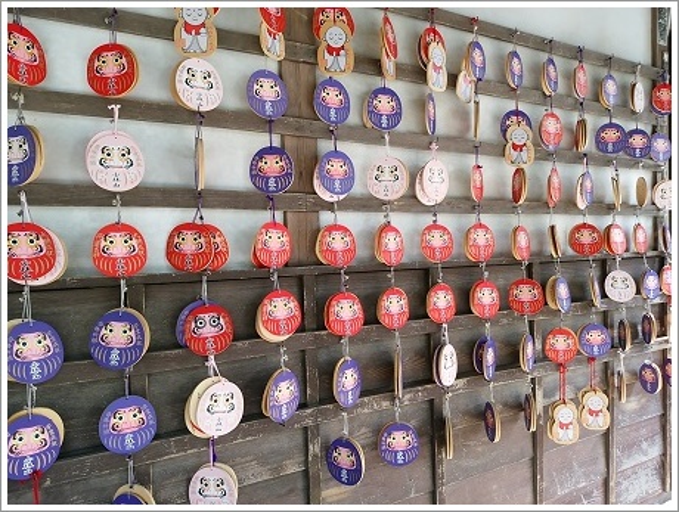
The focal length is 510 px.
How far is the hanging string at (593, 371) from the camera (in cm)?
145.4
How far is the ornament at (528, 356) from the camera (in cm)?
131.9
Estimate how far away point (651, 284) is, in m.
1.605
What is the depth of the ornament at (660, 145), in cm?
162.6
